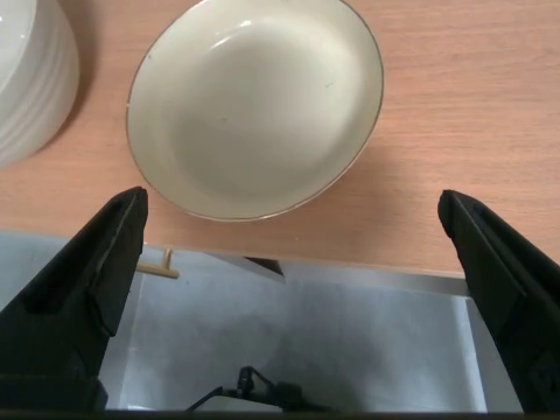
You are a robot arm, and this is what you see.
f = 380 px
pixel x=307, y=387 farther than pixel x=247, y=205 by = 67.1 centimetres
estimated 3D distance, pixel x=247, y=205 to pixel x=307, y=387 = 79.1 centimetres
pixel x=205, y=218 range from camera = 21.3 centimetres
